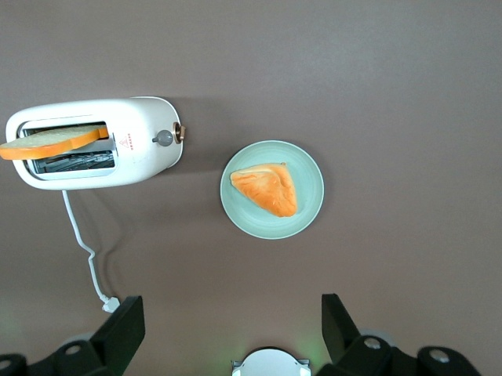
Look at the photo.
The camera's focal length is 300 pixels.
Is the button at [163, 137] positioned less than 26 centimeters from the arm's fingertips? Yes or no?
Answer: No.
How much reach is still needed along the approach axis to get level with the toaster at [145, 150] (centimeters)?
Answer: About 28.9 centimeters.
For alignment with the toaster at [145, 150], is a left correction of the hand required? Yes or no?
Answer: Yes.
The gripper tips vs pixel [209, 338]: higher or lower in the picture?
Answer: Higher.
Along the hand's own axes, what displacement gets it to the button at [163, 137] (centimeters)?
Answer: Left: 12.4 centimeters, then up: 9.1 centimeters, then forward: 29.8 centimeters.
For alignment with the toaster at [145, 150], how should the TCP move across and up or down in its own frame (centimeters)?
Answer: Left: 14.8 centimeters, then up: 7.3 centimeters.
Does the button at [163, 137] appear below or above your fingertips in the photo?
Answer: Above.
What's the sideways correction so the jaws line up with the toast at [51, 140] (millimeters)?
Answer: Left: 259 millimeters.
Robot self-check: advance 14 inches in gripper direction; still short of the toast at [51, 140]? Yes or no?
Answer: No.
